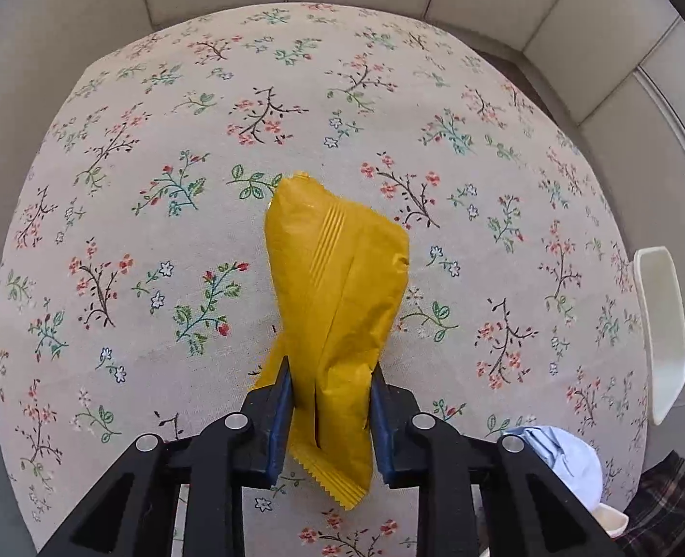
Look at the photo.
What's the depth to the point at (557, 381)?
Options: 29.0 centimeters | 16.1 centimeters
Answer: 16.1 centimeters
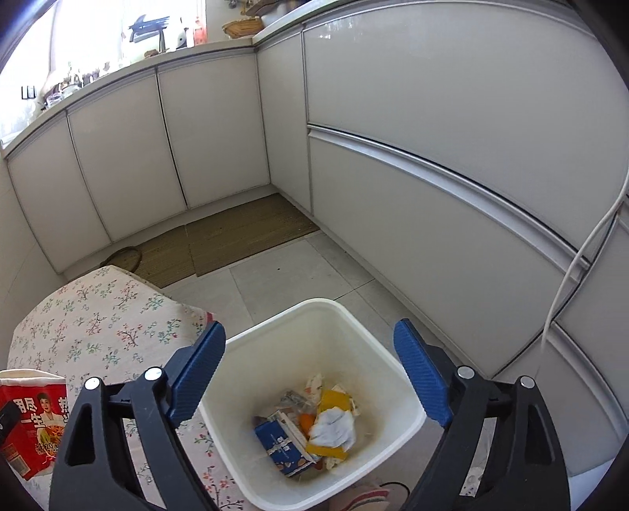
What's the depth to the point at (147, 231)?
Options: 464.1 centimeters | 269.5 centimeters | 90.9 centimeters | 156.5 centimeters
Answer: 90.9 centimeters
